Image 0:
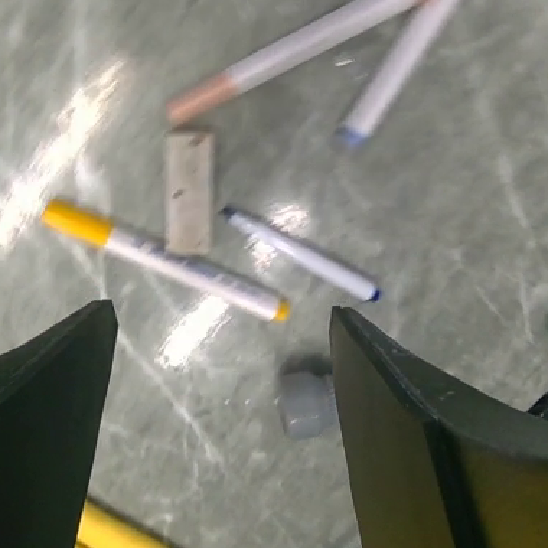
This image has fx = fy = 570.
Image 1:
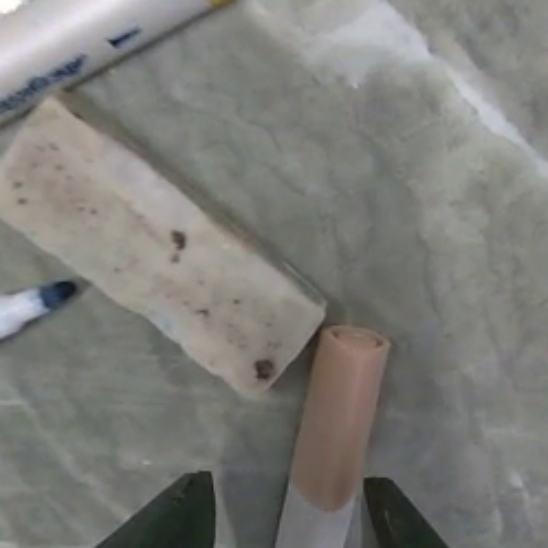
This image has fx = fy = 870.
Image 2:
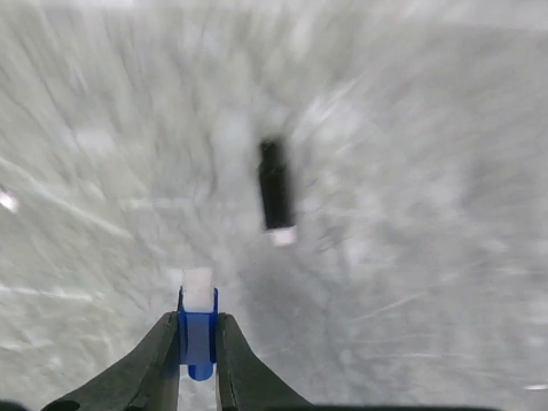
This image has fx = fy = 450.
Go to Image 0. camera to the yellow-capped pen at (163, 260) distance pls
about 262 mm
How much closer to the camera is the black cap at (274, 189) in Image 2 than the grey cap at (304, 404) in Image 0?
93 mm
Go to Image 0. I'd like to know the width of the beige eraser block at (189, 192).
about 22 mm
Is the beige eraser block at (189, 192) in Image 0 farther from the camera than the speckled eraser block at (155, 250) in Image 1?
yes
